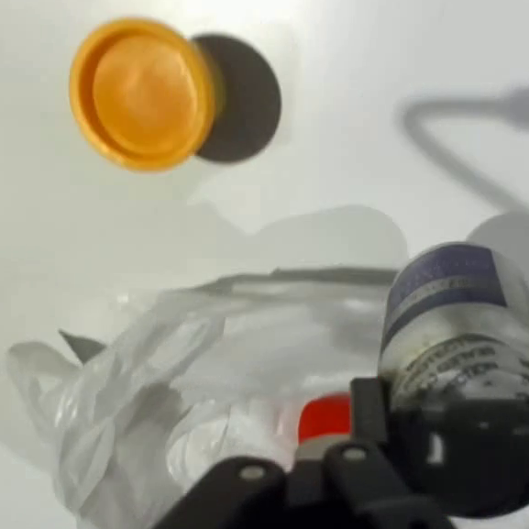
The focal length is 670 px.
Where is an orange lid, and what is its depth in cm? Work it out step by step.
Position in the image: (142, 78)
Edges: (71, 94), (214, 94)
Size in pixels = 214 - 71 = 143 px
Real size ≈ 5.0 cm
Distance from the camera = focal length * real size / size in pixels = 670 * 5.0 / 143 = 23.4 cm
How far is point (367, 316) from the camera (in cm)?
26.7
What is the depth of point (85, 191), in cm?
30.9
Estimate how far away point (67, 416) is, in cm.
28.8
